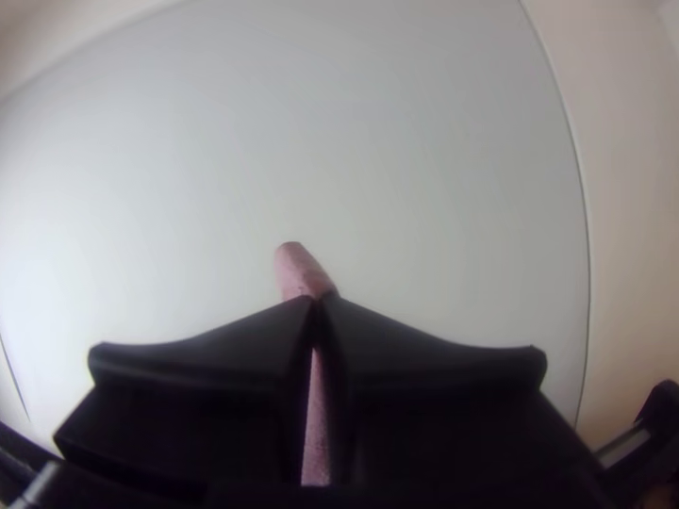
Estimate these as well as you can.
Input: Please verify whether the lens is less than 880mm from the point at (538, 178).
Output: Yes
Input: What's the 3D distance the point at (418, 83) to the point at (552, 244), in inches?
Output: Approx. 17.9in
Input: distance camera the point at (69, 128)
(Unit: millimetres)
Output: Approx. 589mm
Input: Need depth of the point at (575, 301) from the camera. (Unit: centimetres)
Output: Approx. 62.7cm
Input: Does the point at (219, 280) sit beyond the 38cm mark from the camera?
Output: Yes
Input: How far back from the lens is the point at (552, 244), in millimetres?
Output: Approx. 609mm
